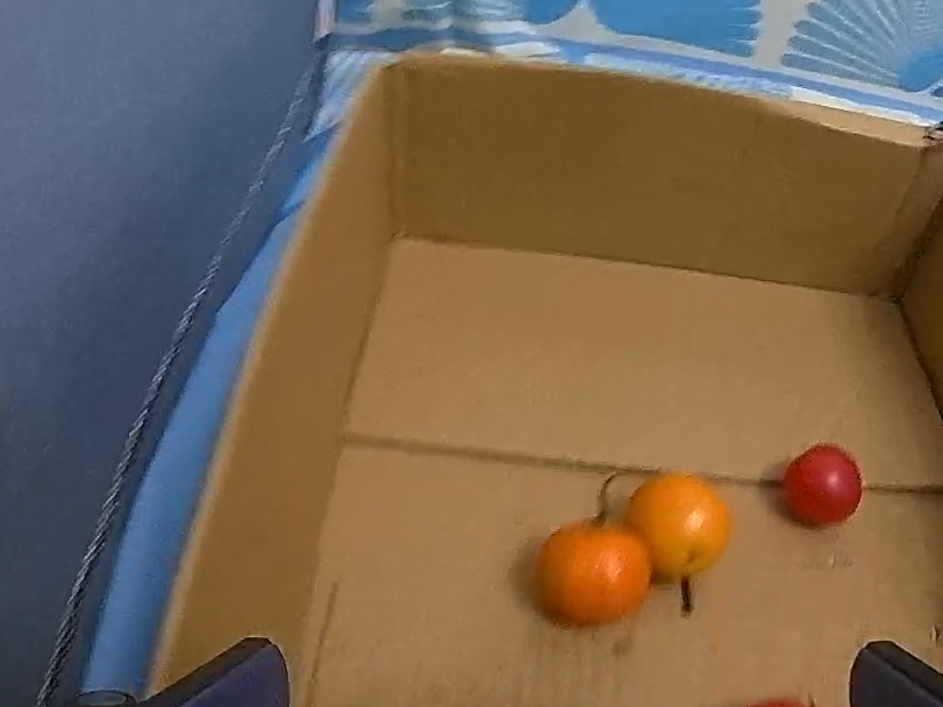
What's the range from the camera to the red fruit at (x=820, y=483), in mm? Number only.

325

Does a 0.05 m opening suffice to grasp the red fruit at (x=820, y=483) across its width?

yes

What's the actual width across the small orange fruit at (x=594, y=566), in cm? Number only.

3.8

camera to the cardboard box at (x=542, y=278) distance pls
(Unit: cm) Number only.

41.0

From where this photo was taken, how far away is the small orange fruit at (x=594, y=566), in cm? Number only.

28.1

